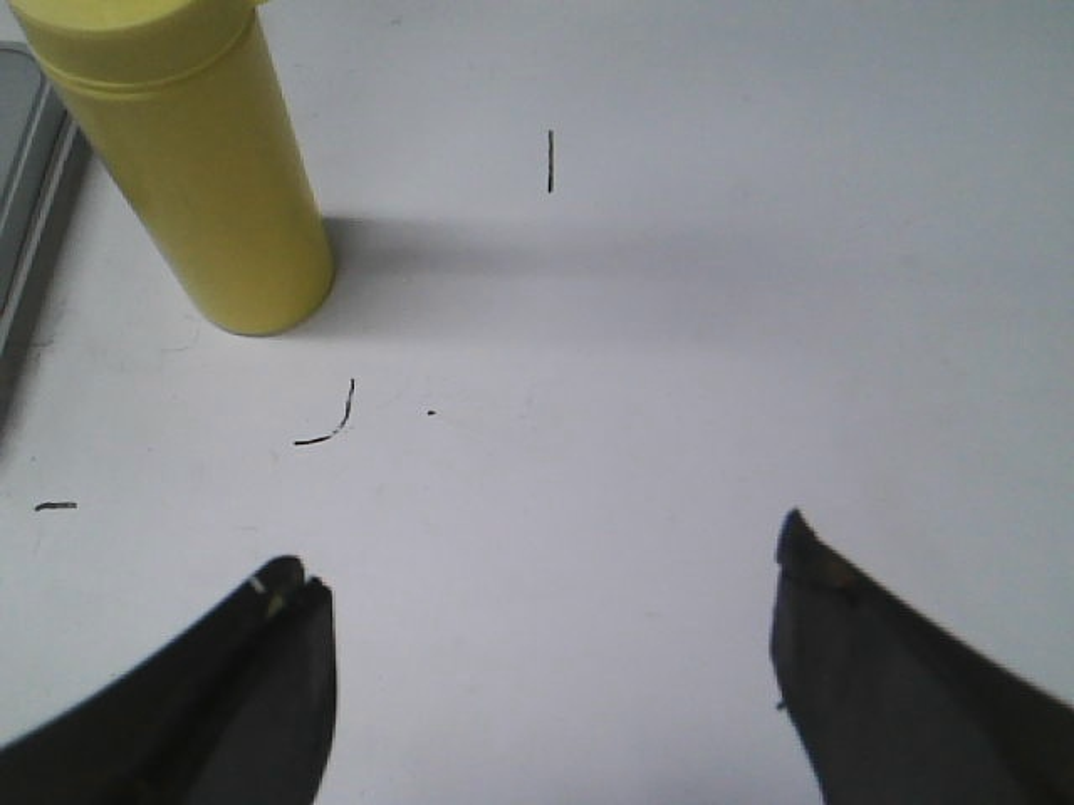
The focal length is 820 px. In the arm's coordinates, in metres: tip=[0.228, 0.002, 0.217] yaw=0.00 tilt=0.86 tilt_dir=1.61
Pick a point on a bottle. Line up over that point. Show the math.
Bottle: at (170, 88)
Going straight down, the gripper lands at: (574, 743)
Offset right in the picture ≈ -0.103 m
Offset up in the picture ≈ 0.160 m
Picture right, in the arm's axes = (cos(yaw), sin(yaw)) = (cos(0.00), sin(0.00)) = (1.000, 0.000)
Picture up, in the arm's axes = (-sin(yaw), cos(yaw)) = (0.000, 1.000)
Move = offset right × picture right + offset up × picture up = -0.103 × (1.000, 0.000) + 0.160 × (0.000, 1.000) = (-0.103, 0.160) m
Goal = tip + move = (0.228, 0.002) + (-0.103, 0.160) = (0.125, 0.162) m
Distance to move = √((-0.103)² + 0.160²) = 0.190 m
Lined up to begin with (within 0.02 m)? 0.190 ≥ 0.02, so no
